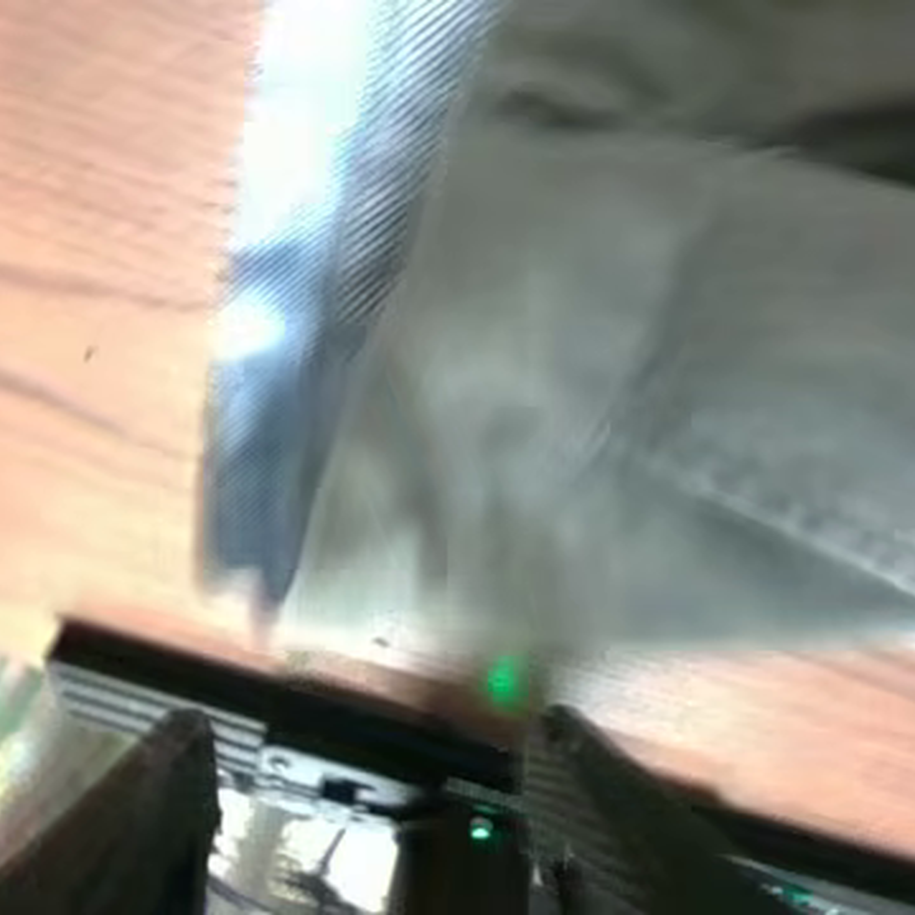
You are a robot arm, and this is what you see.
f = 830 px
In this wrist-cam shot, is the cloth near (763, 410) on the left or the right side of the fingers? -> Right
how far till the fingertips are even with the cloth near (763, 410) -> 12 centimetres
